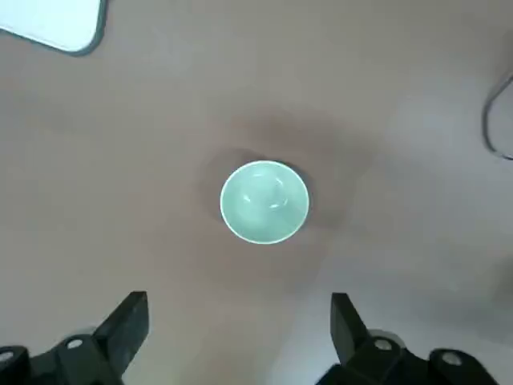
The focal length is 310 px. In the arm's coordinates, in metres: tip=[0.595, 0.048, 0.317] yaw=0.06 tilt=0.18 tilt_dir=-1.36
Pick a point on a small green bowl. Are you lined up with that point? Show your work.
Small green bowl: pixel (264, 202)
Where the gripper would land: (249, 171)
Offset right in the picture ≈ 0.022 m
Offset up in the picture ≈ -0.051 m
Picture right, in the arm's axes = (cos(yaw), sin(yaw)) = (cos(0.06), sin(0.06)) = (0.998, 0.060)
Picture up, in the arm's axes = (-sin(yaw), cos(yaw)) = (-0.060, 0.998)
Move = offset right × picture right + offset up × picture up = 0.022 × (0.998, 0.060) + (-0.051) × (-0.060, 0.998) = (0.025, -0.050) m
New position = tip + move = (0.595, 0.048) + (0.025, -0.050) = (0.620, -0.002) m
Length of the move = √(0.025² + (-0.050)²) = 0.056 m
Lined up (within 0.02 m)? 0.056 ≥ 0.02, so no
